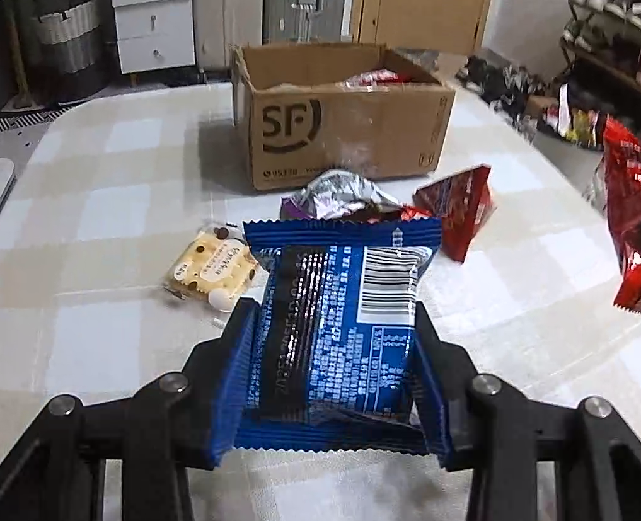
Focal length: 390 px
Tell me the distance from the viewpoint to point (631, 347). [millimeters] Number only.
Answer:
285
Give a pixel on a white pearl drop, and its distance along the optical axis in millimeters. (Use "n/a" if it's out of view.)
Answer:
n/a
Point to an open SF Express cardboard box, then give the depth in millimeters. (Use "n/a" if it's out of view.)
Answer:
(348, 135), 398 mm
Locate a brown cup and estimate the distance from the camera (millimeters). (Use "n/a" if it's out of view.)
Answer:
n/a
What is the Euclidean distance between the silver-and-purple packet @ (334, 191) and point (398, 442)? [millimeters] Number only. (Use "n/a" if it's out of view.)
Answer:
296
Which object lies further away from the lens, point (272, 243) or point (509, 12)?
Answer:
point (509, 12)
